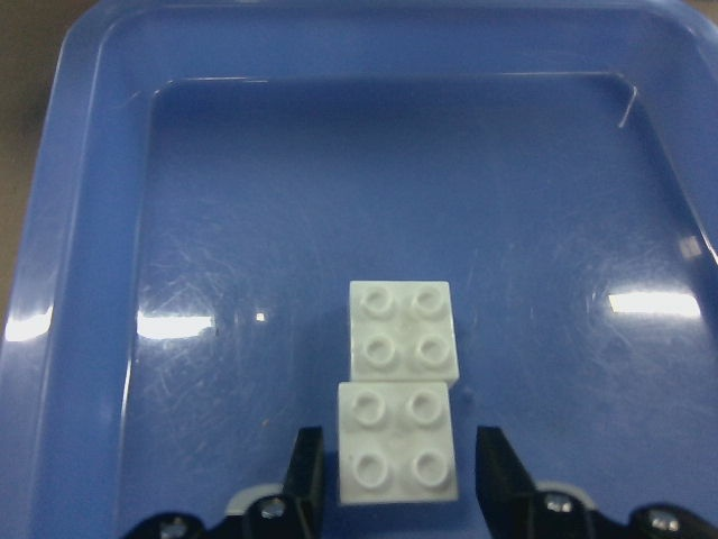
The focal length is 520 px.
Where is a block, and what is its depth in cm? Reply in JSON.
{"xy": [395, 423], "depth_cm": 14.7}
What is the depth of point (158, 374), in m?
0.167
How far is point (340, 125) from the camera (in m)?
0.219
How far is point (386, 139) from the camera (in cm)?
21.7
